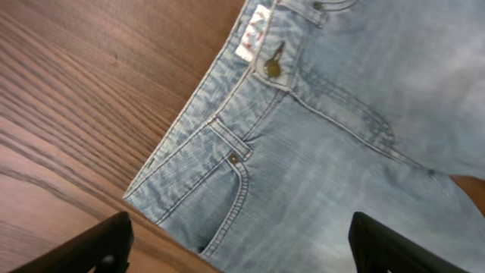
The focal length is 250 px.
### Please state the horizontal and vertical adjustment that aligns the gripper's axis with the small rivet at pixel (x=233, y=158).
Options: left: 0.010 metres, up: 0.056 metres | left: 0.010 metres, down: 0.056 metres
left: 0.010 metres, down: 0.056 metres

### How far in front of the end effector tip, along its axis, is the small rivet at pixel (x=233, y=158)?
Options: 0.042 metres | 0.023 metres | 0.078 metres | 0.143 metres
0.143 metres

